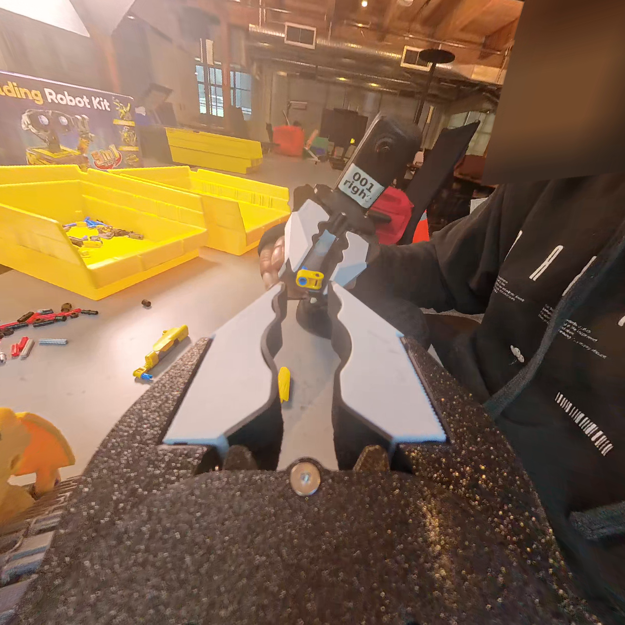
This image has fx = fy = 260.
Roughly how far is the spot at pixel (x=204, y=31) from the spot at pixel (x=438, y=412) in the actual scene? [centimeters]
597.9 cm.
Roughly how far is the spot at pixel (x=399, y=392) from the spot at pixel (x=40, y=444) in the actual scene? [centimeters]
16.8 cm.
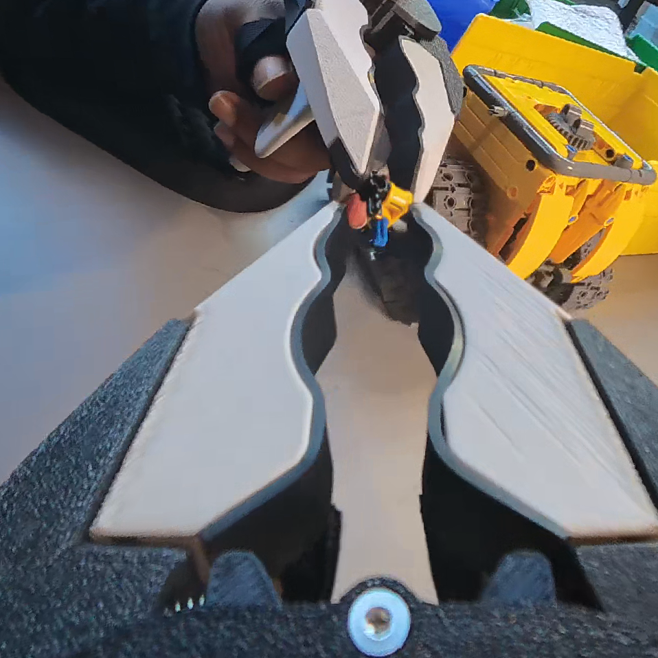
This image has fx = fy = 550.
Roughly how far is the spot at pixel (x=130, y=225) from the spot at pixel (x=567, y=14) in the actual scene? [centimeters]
63.3 cm.
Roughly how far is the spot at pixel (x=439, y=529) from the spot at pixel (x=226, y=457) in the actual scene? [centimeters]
3.2 cm.
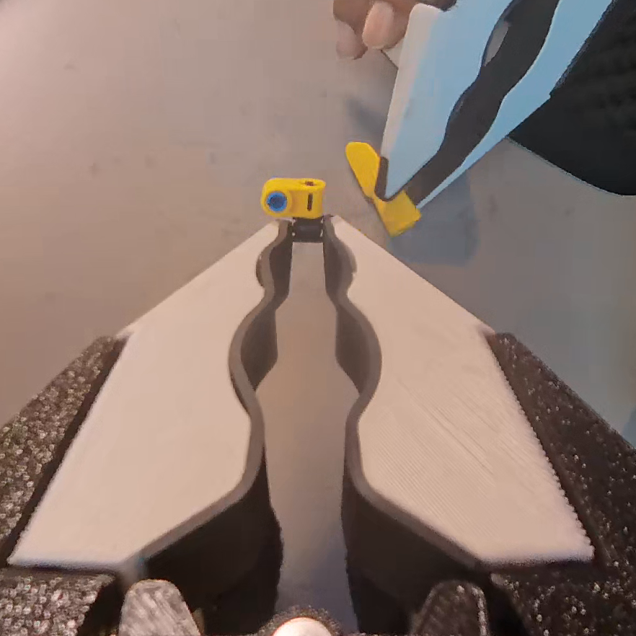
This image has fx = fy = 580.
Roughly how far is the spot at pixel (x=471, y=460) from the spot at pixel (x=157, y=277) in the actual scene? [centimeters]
12.8 cm.
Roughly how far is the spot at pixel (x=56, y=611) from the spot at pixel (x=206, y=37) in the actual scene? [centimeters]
20.9 cm.
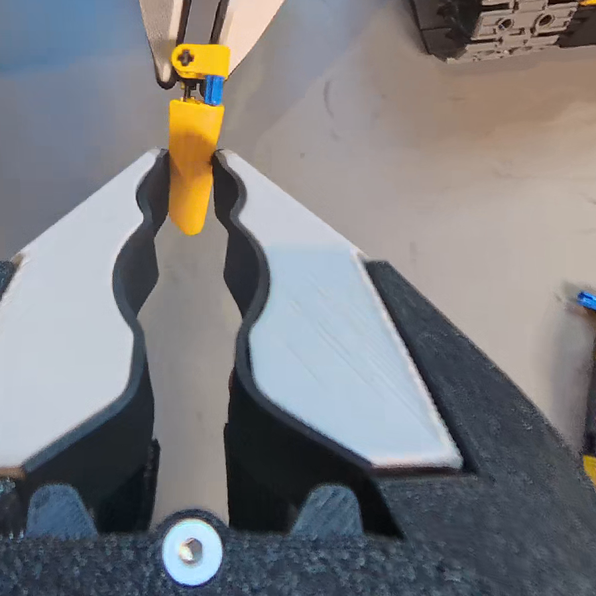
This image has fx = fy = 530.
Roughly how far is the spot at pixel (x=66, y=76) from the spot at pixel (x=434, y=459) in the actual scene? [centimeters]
20.4 cm.
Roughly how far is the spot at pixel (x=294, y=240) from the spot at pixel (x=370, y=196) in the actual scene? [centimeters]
11.9 cm.
